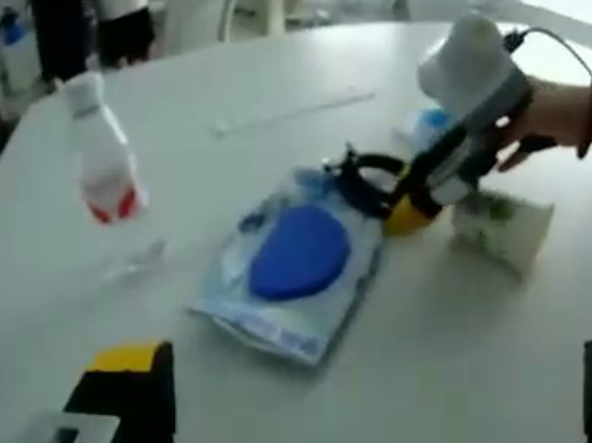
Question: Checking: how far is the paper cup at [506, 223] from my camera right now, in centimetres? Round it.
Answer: 25 centimetres

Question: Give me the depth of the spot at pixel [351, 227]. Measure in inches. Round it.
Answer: 13 inches

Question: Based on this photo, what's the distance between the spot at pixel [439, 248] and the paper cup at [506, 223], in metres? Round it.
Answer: 0.07 metres

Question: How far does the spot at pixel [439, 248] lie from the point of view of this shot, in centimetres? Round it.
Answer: 30 centimetres

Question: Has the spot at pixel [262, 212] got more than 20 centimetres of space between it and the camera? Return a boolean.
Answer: true

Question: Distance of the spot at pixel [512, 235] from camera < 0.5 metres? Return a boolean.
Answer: true

